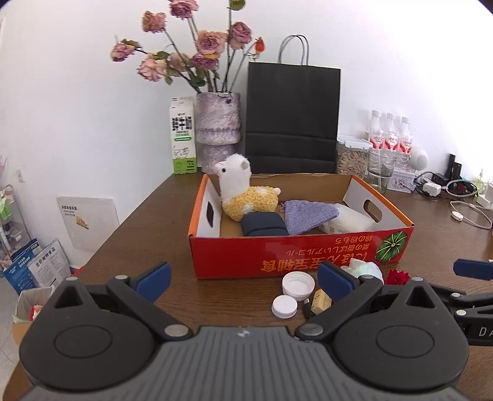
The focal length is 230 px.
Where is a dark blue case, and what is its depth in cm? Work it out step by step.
Location: (262, 223)
Opposite edges: (240, 224), (284, 223)
Span in pixels = √((284 - 240)² + (224 - 223)²) = 44 px
True span ≈ 7.3 cm
Depth = focal length · true span / span in pixels = 230 · 7.3 / 44 = 38.2 cm
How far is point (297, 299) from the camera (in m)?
0.255
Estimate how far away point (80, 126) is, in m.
0.737
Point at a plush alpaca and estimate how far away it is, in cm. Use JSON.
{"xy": [243, 191], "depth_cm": 40.7}
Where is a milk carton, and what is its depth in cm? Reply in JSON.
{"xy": [183, 138], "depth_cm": 63.9}
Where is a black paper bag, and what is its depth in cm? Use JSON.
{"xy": [291, 117], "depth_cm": 57.3}
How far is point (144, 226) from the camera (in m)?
0.416
